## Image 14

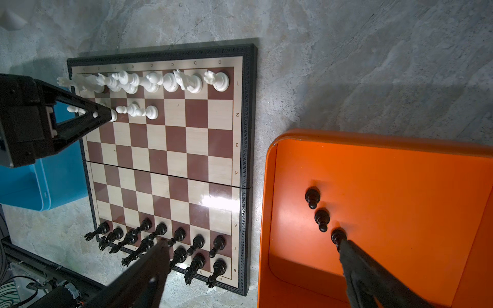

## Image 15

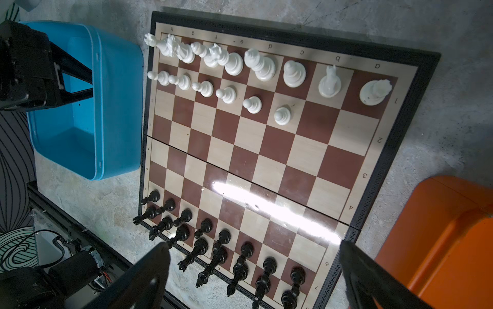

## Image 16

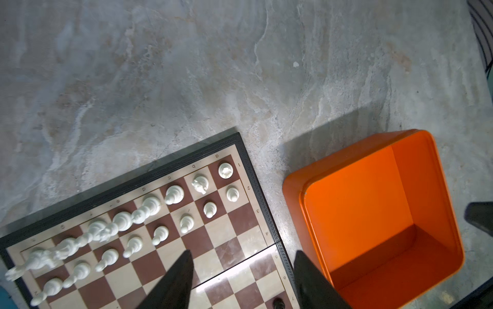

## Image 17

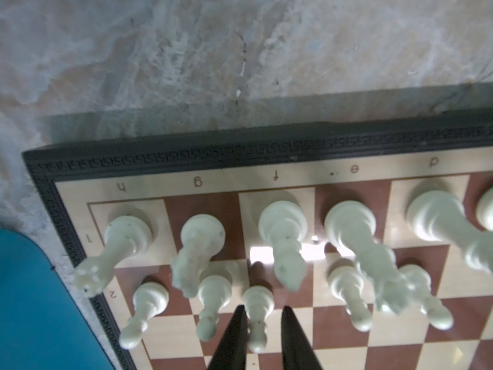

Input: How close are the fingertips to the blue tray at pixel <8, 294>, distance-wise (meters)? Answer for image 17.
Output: The gap is 0.117 m.
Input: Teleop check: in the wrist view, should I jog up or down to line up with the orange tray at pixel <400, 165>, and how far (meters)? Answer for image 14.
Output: Around 0.004 m up, I think.
